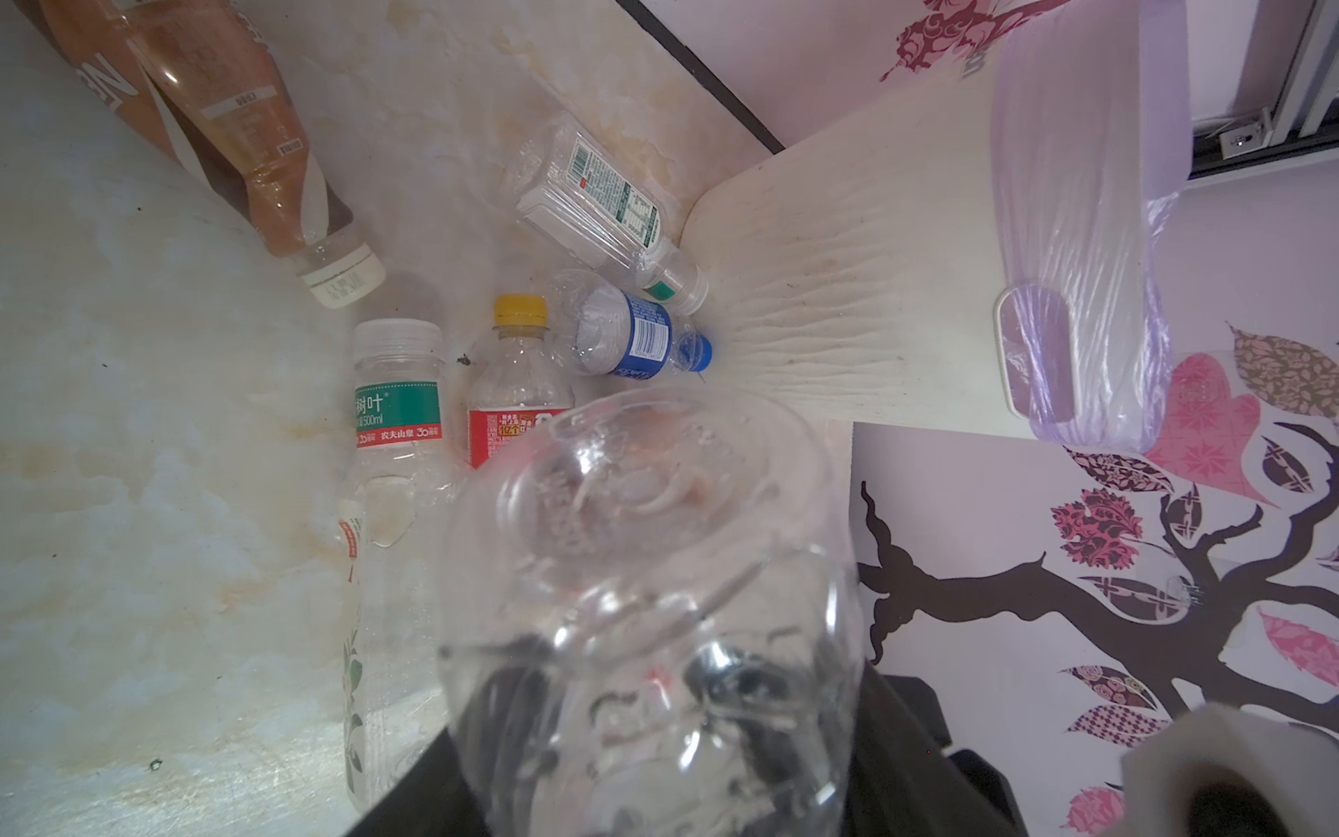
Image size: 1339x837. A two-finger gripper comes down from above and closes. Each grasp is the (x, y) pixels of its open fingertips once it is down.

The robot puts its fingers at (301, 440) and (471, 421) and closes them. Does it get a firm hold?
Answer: No

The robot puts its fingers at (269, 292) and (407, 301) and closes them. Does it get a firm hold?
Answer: No

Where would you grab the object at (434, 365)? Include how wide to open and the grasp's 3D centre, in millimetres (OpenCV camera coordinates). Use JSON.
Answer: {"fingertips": [[398, 467], [401, 311]], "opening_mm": 78, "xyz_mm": [-148, -4, 248]}

